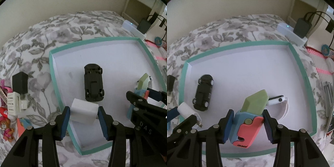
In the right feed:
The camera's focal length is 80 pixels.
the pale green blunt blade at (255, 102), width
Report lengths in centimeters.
2.7
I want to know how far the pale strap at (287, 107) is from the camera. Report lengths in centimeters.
13.3
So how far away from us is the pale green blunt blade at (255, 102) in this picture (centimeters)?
9.8
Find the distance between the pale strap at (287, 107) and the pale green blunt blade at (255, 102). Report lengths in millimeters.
75
